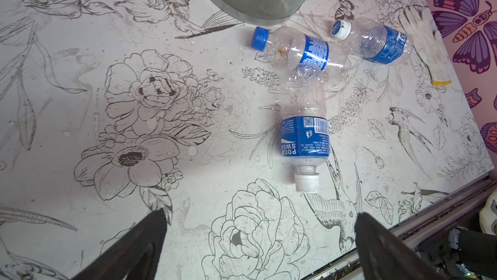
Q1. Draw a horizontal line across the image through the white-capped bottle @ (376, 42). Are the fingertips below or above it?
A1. below

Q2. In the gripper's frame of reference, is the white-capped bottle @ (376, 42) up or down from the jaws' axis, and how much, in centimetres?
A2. 2.8 centimetres up

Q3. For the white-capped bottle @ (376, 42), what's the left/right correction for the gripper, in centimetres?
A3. 21.7 centimetres right

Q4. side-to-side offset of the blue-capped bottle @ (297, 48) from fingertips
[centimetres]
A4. 5.3 centimetres right

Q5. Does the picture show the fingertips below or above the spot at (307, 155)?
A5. below

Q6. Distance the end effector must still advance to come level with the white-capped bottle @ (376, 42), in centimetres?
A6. 32.1 centimetres

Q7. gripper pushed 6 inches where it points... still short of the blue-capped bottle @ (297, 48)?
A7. yes

